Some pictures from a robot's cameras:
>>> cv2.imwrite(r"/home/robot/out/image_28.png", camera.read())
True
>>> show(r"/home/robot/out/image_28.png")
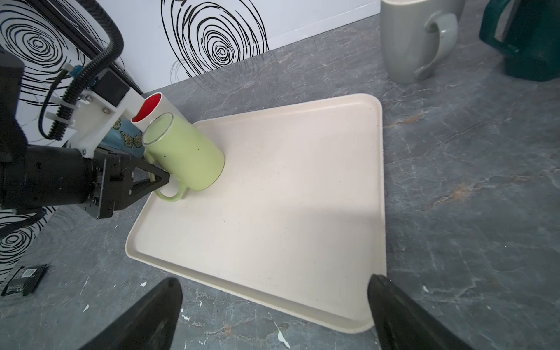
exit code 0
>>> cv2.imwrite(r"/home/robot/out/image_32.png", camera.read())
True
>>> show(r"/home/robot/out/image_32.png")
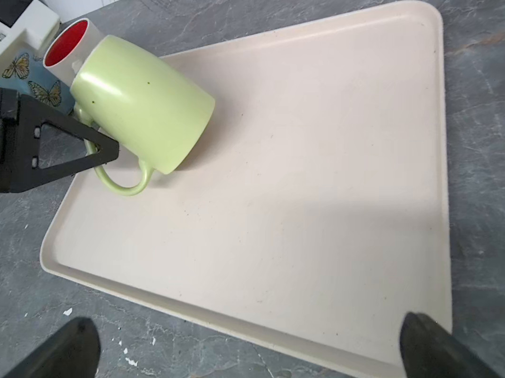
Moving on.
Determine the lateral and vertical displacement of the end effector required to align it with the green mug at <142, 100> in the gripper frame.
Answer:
Left by 87 mm; up by 8 mm.
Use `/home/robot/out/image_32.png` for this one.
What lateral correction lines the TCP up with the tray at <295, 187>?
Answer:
Right by 35 mm.
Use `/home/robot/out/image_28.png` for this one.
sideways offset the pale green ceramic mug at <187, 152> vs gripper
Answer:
Left by 130 mm.
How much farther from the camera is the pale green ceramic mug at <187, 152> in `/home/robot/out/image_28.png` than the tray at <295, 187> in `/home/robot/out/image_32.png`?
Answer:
39 mm.
